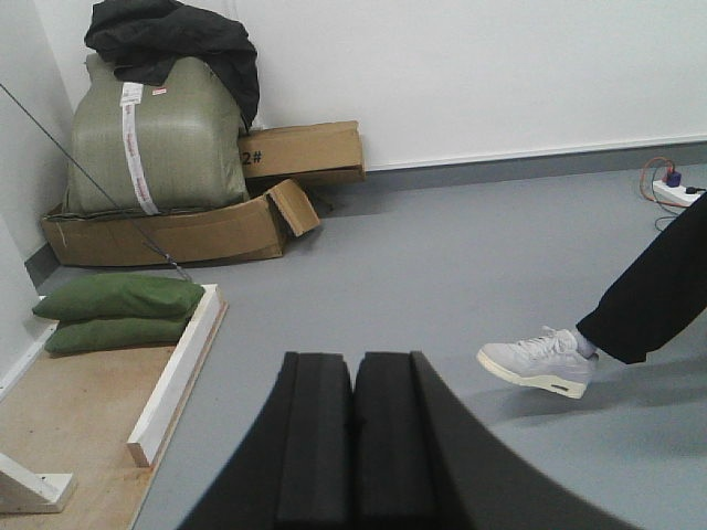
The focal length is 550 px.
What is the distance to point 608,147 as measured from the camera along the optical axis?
2.37 metres

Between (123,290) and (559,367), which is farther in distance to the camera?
(123,290)

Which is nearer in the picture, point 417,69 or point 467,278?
point 467,278

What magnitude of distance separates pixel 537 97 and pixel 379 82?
658 mm

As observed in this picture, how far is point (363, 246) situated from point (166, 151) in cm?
78.3

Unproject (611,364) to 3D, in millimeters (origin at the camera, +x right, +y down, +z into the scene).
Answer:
(647, 295, 1382)

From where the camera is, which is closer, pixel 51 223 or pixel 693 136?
pixel 51 223

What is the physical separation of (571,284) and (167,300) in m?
1.22

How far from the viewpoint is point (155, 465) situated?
125.6cm

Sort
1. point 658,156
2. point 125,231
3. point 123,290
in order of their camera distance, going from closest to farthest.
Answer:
point 123,290, point 125,231, point 658,156

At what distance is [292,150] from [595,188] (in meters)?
1.27

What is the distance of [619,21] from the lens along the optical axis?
2128mm

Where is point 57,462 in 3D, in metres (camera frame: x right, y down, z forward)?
(-0.690, 0.504, 1.293)

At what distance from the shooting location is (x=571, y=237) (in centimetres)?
196.1

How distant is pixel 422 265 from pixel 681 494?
3.369 feet

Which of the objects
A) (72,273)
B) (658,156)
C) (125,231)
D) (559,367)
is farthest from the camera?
(658,156)

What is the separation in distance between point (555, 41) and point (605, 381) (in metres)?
1.43

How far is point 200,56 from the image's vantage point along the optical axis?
6.635ft

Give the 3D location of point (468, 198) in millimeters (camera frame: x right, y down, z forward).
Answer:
(501, -213, 2362)

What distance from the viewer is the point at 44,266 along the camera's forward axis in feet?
7.12

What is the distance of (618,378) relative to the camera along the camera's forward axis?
1345 millimetres

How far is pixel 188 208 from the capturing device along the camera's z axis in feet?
6.38

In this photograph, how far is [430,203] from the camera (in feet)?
7.76
